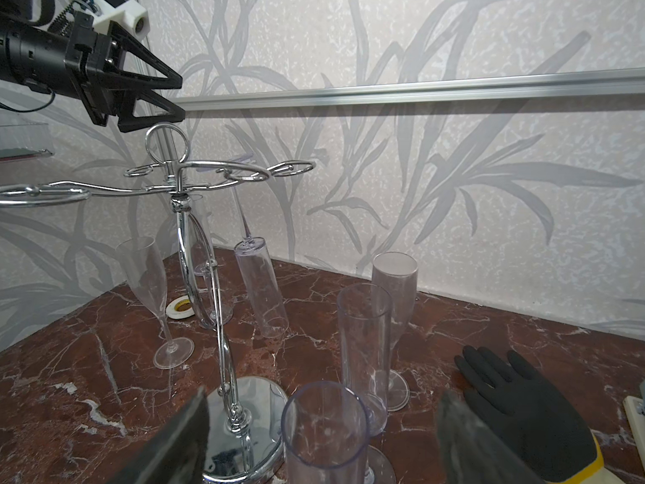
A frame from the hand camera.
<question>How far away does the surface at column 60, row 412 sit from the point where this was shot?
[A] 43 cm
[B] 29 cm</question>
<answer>A</answer>
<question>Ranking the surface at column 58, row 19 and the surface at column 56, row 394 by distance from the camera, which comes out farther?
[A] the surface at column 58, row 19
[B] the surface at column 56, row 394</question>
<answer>B</answer>
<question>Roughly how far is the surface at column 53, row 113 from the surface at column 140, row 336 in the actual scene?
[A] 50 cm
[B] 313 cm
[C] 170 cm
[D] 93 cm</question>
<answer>A</answer>
